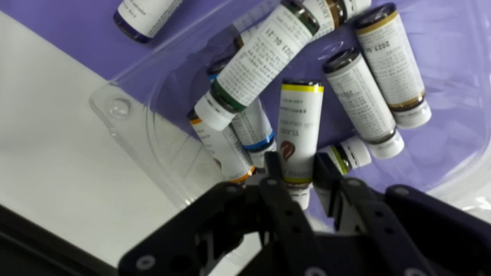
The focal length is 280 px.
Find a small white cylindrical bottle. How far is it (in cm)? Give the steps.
Pixel: (299, 123)
Endpoints: (276, 141), (316, 146)
Size in pixels = √((316 − 276)² + (146 − 141)²) = 40 px
True size ≈ 2.3 cm
Distance = focal length × true size / size in pixels = 280 × 2.3 / 40 = 16.1 cm
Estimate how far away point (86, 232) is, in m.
0.265
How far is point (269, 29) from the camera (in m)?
0.141
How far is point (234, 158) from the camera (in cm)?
19.4
